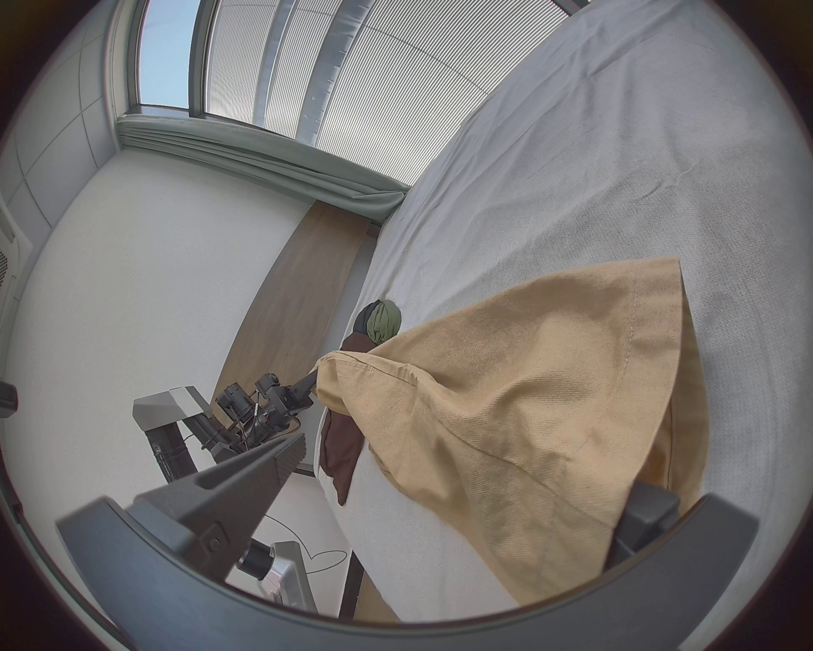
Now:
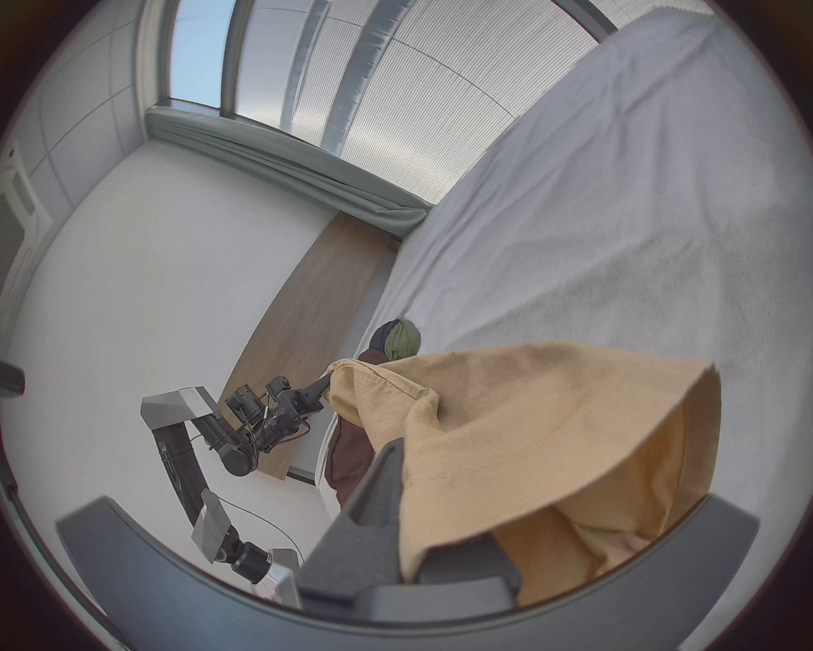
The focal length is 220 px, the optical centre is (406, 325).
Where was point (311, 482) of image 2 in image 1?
[311, 474]
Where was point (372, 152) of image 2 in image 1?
[346, 138]
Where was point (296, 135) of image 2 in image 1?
[269, 129]
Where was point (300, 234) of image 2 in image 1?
[279, 227]
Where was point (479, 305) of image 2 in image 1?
[454, 274]
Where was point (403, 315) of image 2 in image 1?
[384, 296]
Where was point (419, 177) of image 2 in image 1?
[395, 160]
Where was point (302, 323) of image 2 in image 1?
[287, 316]
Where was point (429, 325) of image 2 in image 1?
[408, 302]
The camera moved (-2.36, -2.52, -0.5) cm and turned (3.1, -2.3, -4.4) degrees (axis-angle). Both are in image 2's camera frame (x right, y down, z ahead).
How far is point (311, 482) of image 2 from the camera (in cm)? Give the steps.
Same point in image 1: (311, 474)
Lens distortion: too large to triangulate
Depth ≈ 76.9 cm
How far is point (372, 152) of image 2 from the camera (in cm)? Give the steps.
Same point in image 1: (346, 138)
Lens distortion: too large to triangulate
Depth ≈ 102.4 cm
